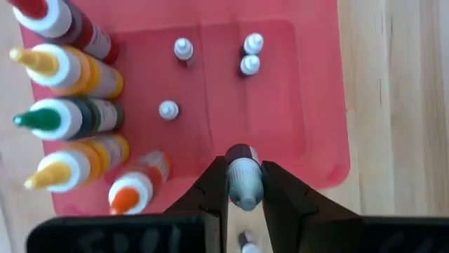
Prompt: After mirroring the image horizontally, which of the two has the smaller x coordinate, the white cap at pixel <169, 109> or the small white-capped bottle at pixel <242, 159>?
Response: the small white-capped bottle

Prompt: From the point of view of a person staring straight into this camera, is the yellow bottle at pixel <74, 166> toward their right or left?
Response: right

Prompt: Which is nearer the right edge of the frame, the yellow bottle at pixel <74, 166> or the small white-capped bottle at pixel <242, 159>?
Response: the small white-capped bottle

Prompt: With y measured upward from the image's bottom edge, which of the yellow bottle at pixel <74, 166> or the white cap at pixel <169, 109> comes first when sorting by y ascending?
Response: the yellow bottle

